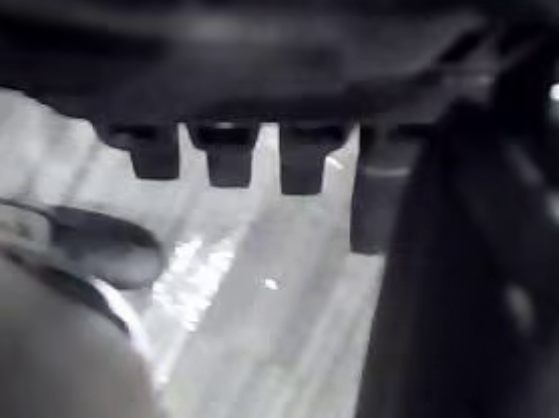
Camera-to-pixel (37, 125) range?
It's about 58.4cm away.
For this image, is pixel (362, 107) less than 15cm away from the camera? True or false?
True
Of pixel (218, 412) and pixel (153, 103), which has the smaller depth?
Pixel (153, 103), it seems.
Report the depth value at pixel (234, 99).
About 6.9cm from the camera.
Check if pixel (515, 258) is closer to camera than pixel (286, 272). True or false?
True
